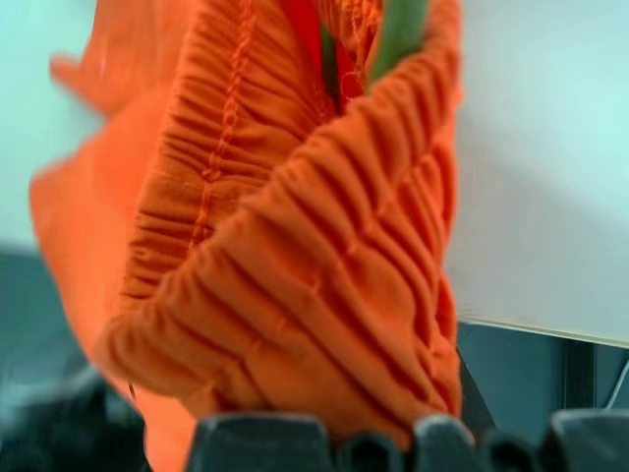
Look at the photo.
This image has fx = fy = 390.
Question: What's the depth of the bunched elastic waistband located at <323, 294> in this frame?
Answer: About 8.3 cm

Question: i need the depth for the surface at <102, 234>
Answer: About 19.2 cm

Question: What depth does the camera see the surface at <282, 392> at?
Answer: About 7.9 cm

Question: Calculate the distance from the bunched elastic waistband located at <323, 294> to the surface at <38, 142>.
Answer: About 30.0 cm

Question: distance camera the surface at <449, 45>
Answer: About 10.4 cm

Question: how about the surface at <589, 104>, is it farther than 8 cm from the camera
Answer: Yep

